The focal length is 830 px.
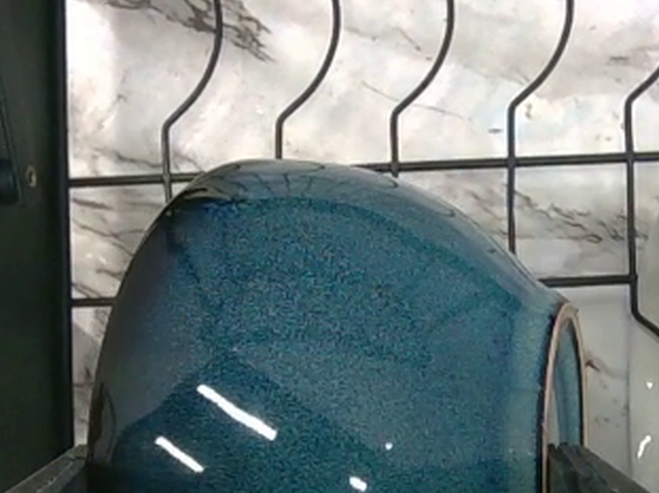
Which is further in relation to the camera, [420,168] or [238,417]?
[420,168]

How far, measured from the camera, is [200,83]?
0.269 m

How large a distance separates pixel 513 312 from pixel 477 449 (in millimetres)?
25

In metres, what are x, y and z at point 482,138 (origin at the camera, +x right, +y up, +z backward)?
(0.051, 0.035, -0.281)

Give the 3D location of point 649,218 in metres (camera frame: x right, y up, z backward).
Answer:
(0.105, 0.009, -0.271)

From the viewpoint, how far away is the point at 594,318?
26.9cm

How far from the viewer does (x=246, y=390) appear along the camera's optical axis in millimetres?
121

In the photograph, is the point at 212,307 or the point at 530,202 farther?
the point at 530,202

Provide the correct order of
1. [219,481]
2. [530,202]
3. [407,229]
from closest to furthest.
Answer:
[219,481] < [407,229] < [530,202]

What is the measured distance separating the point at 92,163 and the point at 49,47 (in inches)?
1.86

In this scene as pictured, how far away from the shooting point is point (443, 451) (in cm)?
12.2

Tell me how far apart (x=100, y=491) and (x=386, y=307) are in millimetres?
52

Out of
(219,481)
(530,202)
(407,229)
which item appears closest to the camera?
(219,481)

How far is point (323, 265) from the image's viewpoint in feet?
0.428

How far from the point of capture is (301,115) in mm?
287

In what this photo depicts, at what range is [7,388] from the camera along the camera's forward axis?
222mm

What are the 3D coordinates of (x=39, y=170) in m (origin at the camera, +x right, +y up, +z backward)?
(-0.082, 0.021, -0.245)

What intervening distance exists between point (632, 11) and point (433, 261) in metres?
0.186

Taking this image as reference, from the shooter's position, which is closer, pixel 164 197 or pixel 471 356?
pixel 471 356

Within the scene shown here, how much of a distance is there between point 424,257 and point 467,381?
0.022 metres

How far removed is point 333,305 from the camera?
0.127m

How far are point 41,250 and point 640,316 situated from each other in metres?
0.180

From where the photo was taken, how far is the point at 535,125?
0.279 meters
